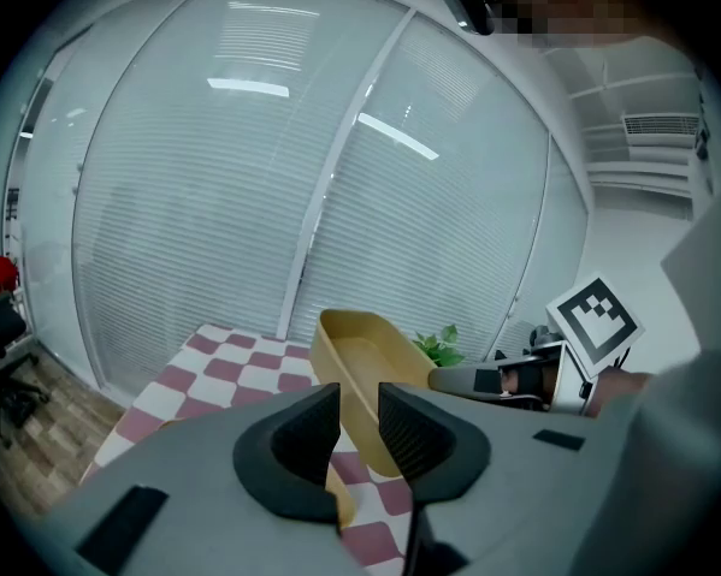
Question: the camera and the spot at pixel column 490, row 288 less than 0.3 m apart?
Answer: no

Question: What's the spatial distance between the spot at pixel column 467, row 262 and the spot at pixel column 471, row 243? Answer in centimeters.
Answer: 8.2 cm

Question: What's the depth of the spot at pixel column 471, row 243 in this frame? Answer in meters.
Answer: 0.682 m

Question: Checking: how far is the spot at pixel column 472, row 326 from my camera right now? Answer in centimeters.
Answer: 80.6 cm

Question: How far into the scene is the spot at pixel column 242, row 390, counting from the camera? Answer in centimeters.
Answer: 31.5 cm

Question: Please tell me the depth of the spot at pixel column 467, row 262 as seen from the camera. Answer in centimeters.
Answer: 70.2 cm

